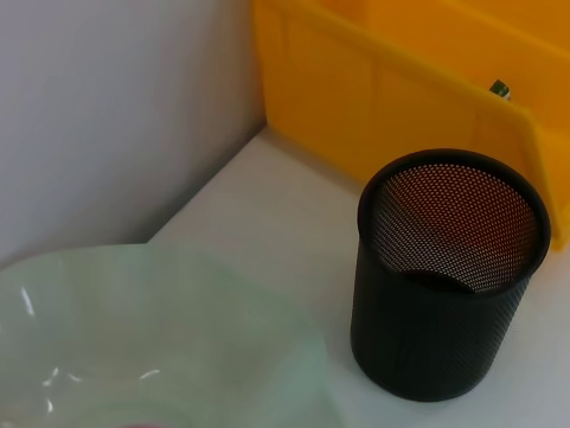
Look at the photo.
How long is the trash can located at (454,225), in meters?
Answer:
approximately 0.126 meters
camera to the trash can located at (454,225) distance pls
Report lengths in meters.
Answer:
approximately 0.369 meters
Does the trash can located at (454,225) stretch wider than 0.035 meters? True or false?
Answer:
true
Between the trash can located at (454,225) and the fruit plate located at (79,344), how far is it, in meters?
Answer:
approximately 0.200 meters
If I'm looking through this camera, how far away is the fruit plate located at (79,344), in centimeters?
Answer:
approximately 37.0 centimeters
